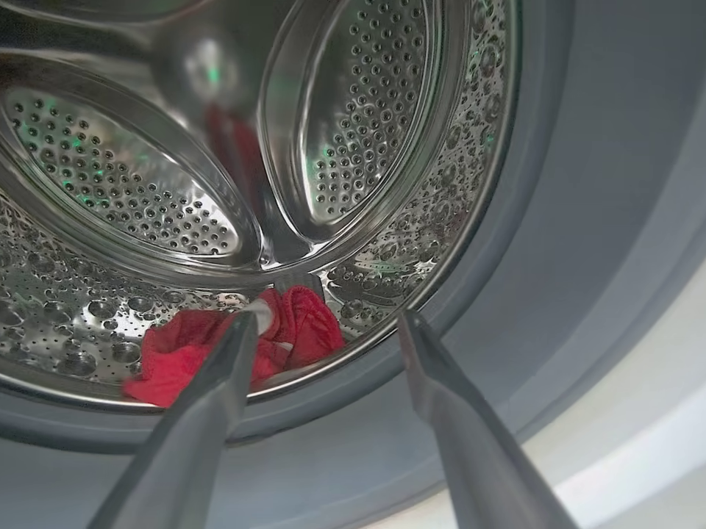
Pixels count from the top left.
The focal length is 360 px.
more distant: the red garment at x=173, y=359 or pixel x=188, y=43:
Pixel x=188, y=43
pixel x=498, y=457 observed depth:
61 mm
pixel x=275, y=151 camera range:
392 mm
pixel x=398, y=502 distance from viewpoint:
153 mm
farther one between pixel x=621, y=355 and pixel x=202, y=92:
Pixel x=202, y=92
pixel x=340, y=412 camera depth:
184 mm
